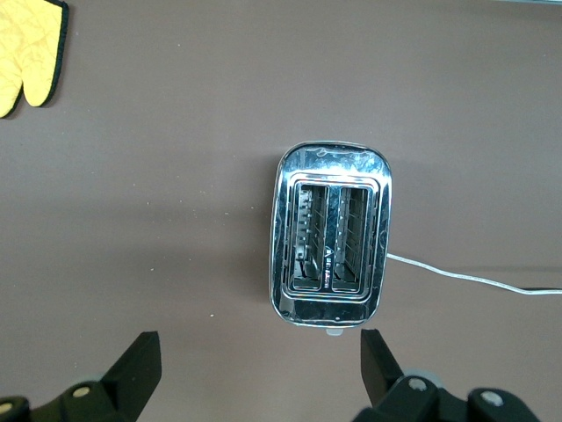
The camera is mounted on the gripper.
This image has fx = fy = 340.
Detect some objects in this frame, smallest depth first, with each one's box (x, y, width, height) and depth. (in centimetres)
silver metal toaster: [270, 141, 122, 188], 44.1 cm
yellow oven mitt: [0, 0, 68, 117], 57.2 cm

